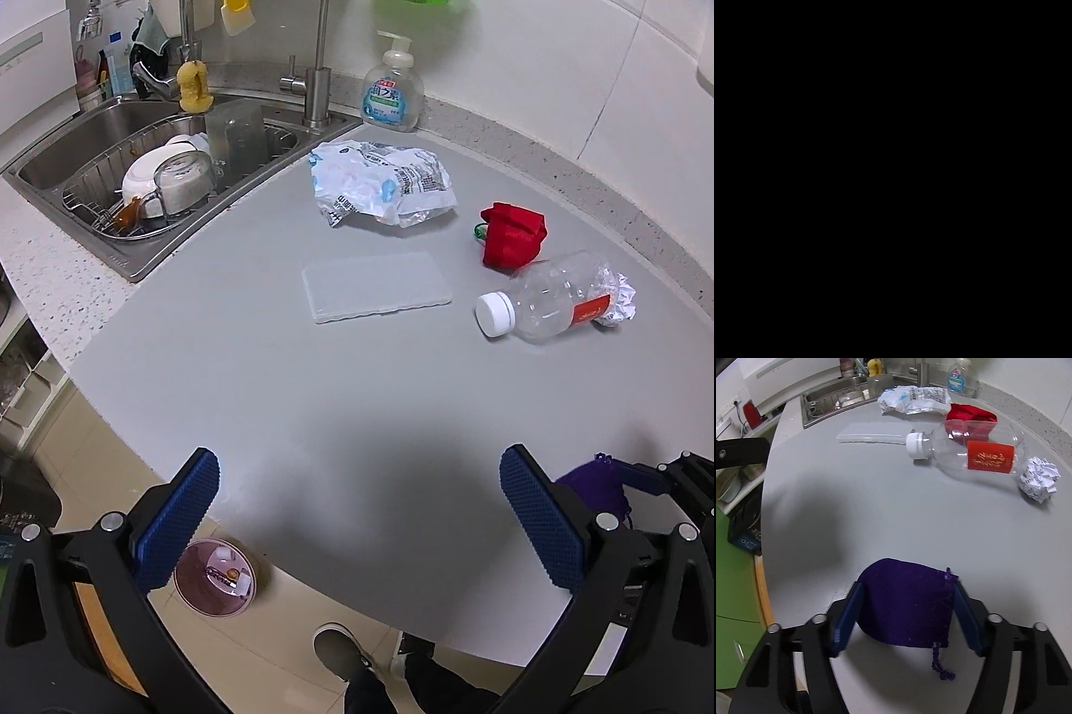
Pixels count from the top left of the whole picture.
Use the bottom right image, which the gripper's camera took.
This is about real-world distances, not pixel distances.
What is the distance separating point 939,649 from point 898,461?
19.3 cm

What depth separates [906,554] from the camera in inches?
5.27

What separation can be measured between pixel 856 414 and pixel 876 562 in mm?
306

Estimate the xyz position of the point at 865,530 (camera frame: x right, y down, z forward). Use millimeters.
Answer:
(-25, -5, 147)

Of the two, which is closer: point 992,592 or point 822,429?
point 992,592

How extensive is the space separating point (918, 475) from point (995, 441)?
0.088 m

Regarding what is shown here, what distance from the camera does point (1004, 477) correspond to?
16.4cm

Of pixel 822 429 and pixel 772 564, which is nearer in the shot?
pixel 772 564

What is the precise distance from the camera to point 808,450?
22.7 centimetres

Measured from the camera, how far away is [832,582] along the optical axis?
0.425 feet

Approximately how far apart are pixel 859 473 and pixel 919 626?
0.540 feet

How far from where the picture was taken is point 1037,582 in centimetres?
10.8

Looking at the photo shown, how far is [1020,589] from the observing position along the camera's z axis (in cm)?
10.9

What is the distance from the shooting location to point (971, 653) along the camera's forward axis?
9.3cm

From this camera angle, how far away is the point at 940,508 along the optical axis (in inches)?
5.92

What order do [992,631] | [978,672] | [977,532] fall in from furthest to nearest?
[977,532]
[978,672]
[992,631]

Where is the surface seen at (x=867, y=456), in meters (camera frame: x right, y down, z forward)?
(-0.035, -0.100, 0.195)
